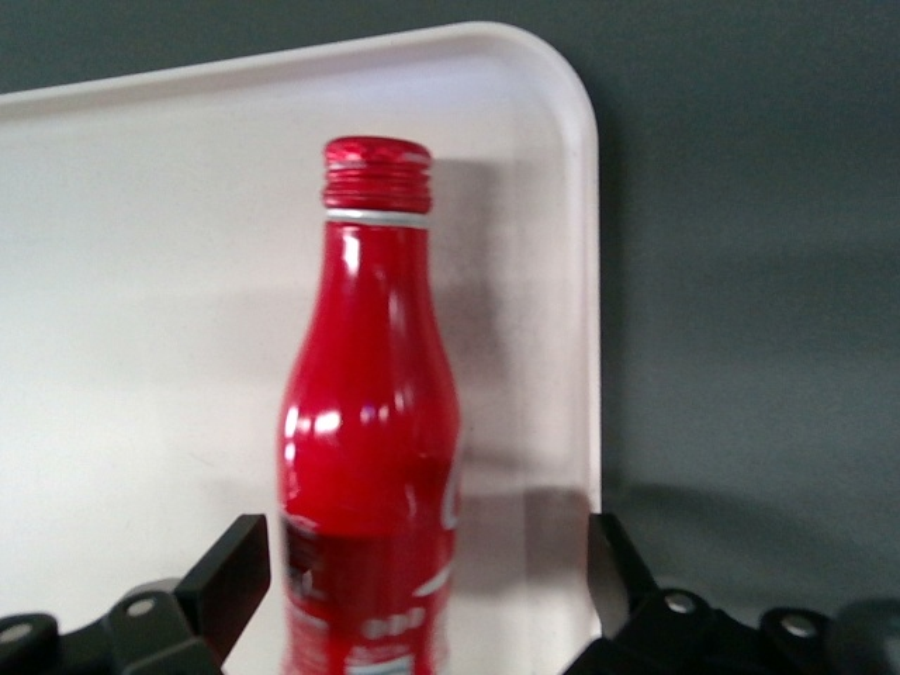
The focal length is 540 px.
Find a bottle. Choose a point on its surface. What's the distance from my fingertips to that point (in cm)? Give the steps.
Where the fingertips would meet: at (422, 524), depth ≈ 15.5 cm
Bottle: at (370, 411), depth ≈ 14.2 cm
Forward = object depth - fingertip depth = 14.2 - 15.5 = -1.3 cm
Right of the fingertips ≈ -1.3 cm
Down from the fingertips ≈ -3.4 cm
Straight-line distance = √(forward² + right² + down²) = √((-1.3)² + (-1.3)² + (-3.4)²) = 3.9 cm
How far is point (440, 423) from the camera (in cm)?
15.2
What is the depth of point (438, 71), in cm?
16.6
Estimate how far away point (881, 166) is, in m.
0.145
